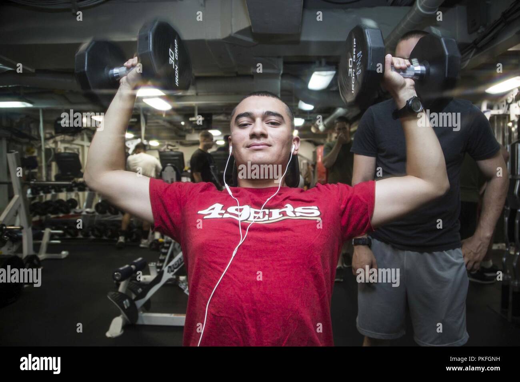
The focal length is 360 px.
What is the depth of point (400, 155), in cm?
108.4
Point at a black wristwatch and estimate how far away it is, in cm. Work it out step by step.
Location: (409, 108)
Edges: (393, 117), (421, 102)
Span in pixels = √((421 − 393)² + (117 − 102)²) = 32 px
Actual span ≈ 7.5 cm
Distance = focal length × actual span ÷ span in pixels = 360 × 7.5 ÷ 32 = 84.4 cm
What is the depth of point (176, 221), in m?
0.919
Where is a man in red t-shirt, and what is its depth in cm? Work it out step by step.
Location: (279, 231)
Edges: (92, 188), (445, 190)
Span in pixels = √((445 − 92)² + (190 − 188)²) = 353 px
Actual span ≈ 84.1 cm
Distance = focal length × actual span ÷ span in pixels = 360 × 84.1 ÷ 353 = 85.8 cm
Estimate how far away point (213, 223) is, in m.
0.857
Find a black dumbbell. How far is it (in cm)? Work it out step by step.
Location: (372, 65)
Edges: (339, 67), (459, 63)
Span in pixels = √((459 − 339)² + (67 − 63)²) = 120 px
Actual span ≈ 27.5 cm
Distance = focal length × actual span ÷ span in pixels = 360 × 27.5 ÷ 120 = 82.5 cm
